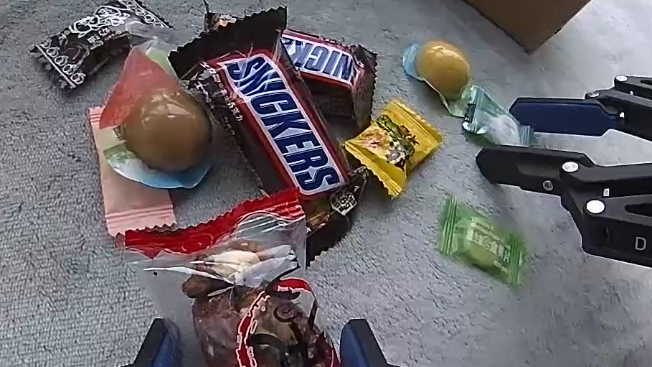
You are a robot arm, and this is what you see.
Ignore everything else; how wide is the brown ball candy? 2.9 centimetres
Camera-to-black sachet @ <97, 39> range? 14.5 centimetres
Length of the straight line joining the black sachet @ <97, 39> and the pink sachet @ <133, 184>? 5.9 centimetres
